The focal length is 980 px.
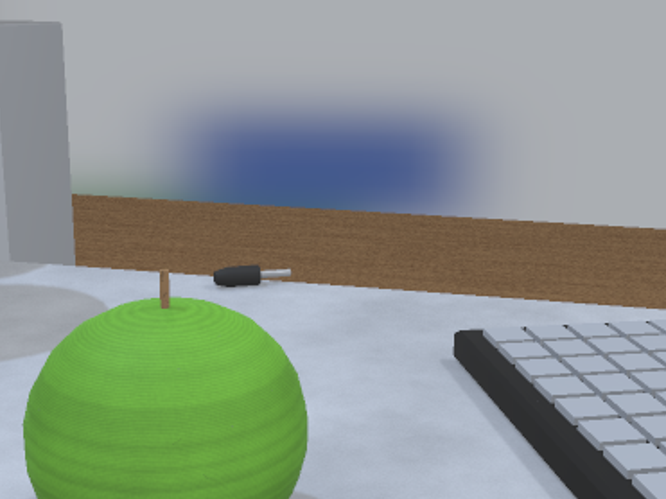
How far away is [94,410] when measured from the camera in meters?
0.234

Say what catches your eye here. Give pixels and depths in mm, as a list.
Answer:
- plug (245, 275): 520 mm

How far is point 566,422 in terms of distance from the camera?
0.326 m

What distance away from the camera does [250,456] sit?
23.9 cm

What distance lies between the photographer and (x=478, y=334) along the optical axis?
0.412 meters

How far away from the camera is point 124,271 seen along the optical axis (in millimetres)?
550

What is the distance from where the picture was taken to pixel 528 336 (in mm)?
402

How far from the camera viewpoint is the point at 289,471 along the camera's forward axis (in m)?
0.253
